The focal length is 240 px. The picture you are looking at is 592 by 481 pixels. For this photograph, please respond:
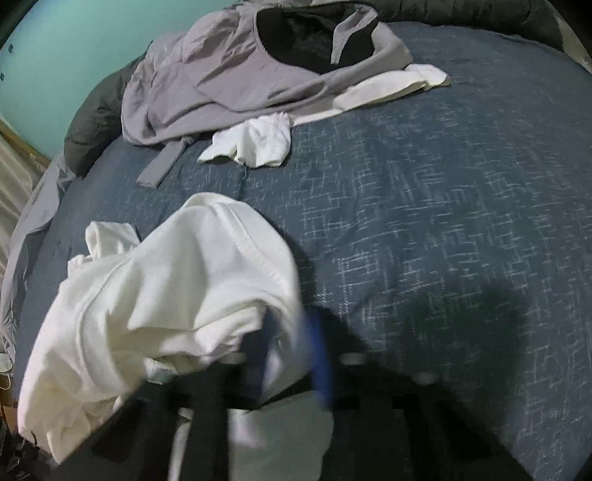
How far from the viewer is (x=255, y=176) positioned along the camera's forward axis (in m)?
0.201

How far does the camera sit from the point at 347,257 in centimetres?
13.6

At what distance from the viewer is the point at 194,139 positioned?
0.285 m

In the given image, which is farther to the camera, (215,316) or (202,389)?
(215,316)

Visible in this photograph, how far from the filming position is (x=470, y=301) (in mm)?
98

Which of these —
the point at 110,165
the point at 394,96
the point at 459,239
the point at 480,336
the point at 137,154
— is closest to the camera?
the point at 480,336

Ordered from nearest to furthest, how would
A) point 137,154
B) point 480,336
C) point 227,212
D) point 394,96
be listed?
point 480,336
point 227,212
point 394,96
point 137,154

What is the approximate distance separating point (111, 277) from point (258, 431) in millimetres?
123

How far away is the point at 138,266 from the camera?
0.117m

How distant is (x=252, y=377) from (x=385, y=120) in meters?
0.215

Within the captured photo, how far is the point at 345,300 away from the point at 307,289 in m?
0.023

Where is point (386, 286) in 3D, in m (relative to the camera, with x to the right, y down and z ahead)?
(0.049, 0.024, 0.120)

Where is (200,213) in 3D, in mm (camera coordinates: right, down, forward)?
(-62, -18, 146)

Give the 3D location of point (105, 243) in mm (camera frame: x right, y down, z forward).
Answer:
(-187, -1, 179)

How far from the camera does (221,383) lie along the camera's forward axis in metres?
0.063

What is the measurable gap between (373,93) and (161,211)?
254 millimetres

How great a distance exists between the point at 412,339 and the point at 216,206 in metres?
0.142

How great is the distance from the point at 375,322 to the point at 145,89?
26.72 inches

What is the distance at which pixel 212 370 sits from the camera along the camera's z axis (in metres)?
0.070

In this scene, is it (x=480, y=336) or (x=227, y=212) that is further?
(x=227, y=212)

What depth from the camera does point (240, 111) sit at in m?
0.251

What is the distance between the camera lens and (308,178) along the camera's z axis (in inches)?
6.99

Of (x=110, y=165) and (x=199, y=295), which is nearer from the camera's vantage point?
(x=199, y=295)
